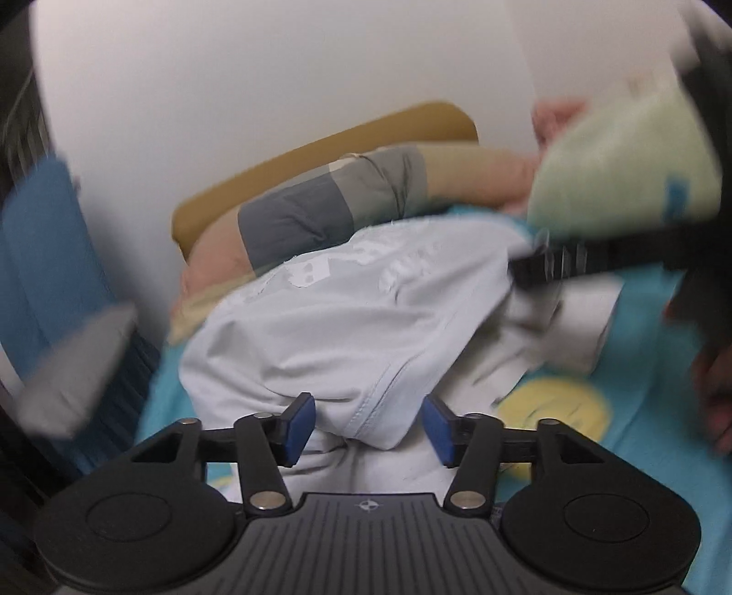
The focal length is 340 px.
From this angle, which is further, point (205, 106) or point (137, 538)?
point (205, 106)

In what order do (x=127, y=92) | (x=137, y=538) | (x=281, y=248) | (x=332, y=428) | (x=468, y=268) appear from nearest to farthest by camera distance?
1. (x=137, y=538)
2. (x=332, y=428)
3. (x=468, y=268)
4. (x=281, y=248)
5. (x=127, y=92)

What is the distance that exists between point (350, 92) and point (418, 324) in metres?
0.847

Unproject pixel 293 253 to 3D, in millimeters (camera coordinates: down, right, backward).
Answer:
(-85, -119, -483)

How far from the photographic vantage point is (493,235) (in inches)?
10.35

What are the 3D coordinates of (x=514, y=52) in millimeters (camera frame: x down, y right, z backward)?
(-856, 460, -809)

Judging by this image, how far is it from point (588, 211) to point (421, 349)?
25.2 centimetres

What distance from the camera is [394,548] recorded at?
0.047m

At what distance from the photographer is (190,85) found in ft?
2.206

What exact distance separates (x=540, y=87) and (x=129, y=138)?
1296 mm

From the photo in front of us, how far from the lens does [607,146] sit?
255 millimetres

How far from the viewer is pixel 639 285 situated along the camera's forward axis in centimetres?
22.6

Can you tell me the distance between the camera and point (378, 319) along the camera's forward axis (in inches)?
8.24

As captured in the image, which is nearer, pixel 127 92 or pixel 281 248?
pixel 281 248

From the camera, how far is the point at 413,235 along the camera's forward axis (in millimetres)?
321

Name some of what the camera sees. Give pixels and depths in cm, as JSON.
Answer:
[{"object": "pale shirt", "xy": [348, 311], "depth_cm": 21.0}]

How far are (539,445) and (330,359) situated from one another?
136 millimetres

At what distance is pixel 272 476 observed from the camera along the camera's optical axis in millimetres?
68
